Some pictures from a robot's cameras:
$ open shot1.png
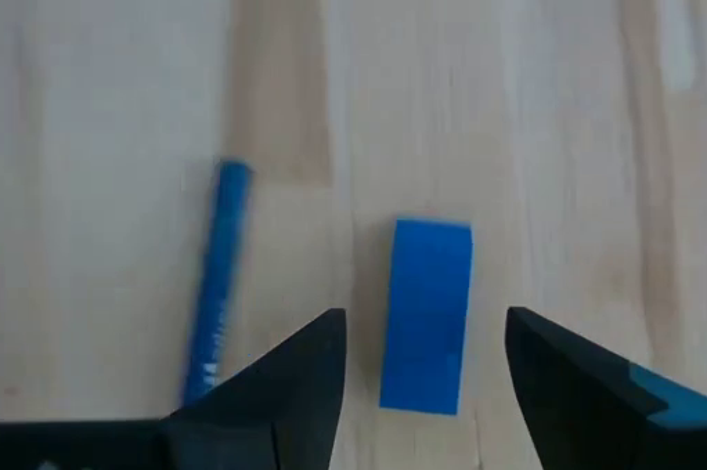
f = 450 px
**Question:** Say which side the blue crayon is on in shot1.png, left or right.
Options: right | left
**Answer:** left

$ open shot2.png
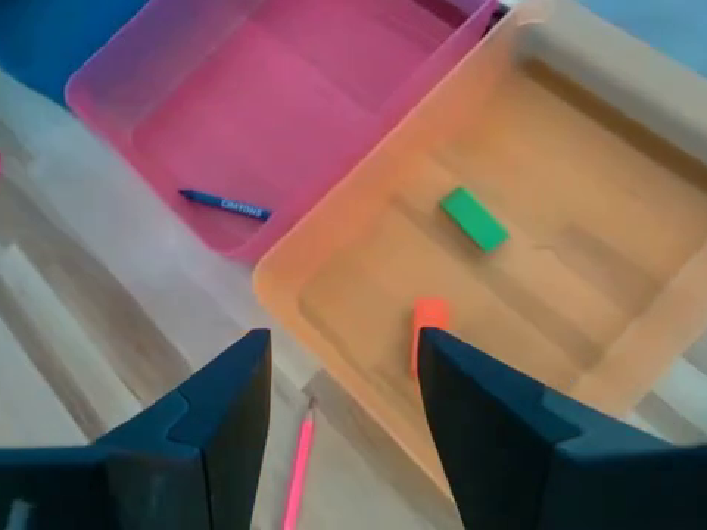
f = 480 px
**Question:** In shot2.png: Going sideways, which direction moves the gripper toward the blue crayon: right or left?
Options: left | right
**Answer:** left

